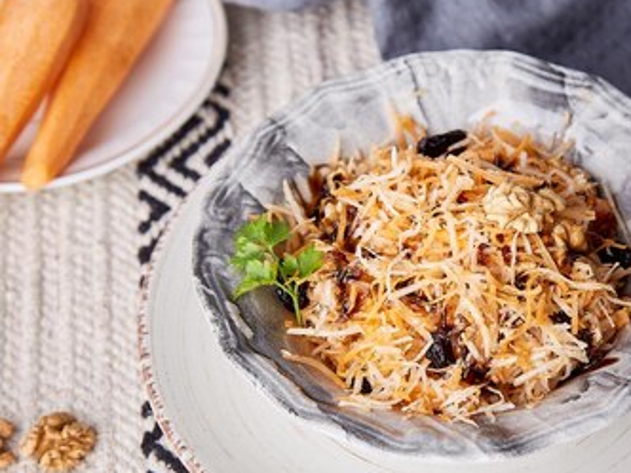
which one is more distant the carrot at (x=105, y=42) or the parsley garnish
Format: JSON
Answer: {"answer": "carrot"}
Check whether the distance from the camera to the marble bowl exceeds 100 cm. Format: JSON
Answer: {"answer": false}
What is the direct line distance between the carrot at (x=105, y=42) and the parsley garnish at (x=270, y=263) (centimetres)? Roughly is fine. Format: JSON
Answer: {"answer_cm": 15}
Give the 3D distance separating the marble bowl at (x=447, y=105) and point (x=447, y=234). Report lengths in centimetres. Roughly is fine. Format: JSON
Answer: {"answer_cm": 6}
